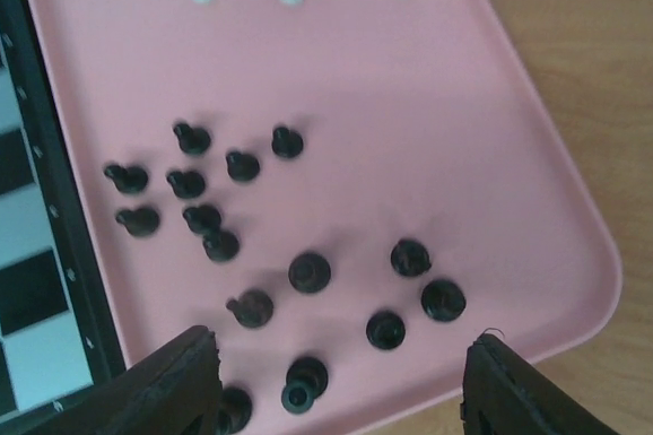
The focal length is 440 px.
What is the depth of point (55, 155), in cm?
21.1
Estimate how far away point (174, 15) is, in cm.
23.8
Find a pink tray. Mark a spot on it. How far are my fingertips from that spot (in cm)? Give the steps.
Where the fingertips would meet: at (345, 356), depth ≈ 9.5 cm
Pink tray: at (411, 98), depth ≈ 22.5 cm
Ahead = object depth - fingertip depth = 22.5 - 9.5 = 13.0 cm
Right of the fingertips ≈ 3.5 cm
Down from the fingertips ≈ -8.5 cm
Straight-line distance = √(ahead² + right² + down²) = √(13.0² + 3.5² + (-8.5)²) = 15.9 cm
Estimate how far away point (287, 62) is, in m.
0.231
